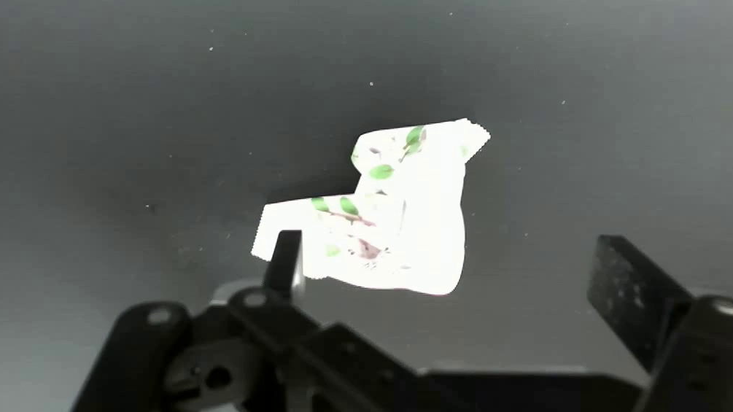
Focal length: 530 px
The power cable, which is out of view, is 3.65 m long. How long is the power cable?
The power cable is 3.65 m long.

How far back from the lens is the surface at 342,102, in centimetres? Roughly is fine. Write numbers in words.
Forty-one centimetres.

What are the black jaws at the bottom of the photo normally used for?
Gripping and picking up objects

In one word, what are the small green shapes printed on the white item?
Leaves

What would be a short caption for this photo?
White leaf-patterned item below a gripper

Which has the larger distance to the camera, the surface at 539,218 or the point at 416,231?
The surface at 539,218.

